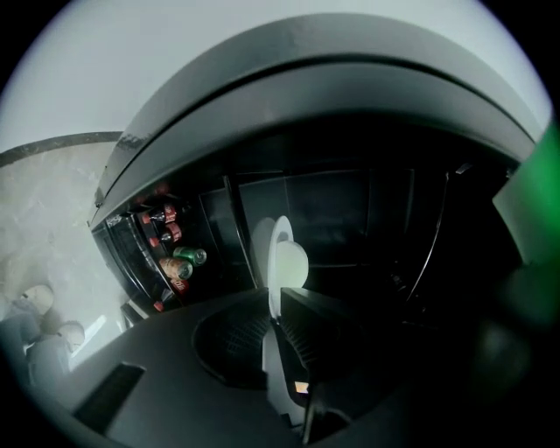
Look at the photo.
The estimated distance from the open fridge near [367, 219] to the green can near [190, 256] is 50.0 cm.
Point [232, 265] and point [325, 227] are 31.7 cm apart.
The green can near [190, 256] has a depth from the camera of 34.3 cm.
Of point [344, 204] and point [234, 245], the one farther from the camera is point [234, 245].
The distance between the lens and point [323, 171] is 28.1 cm.
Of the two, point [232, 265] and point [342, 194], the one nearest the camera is point [342, 194].
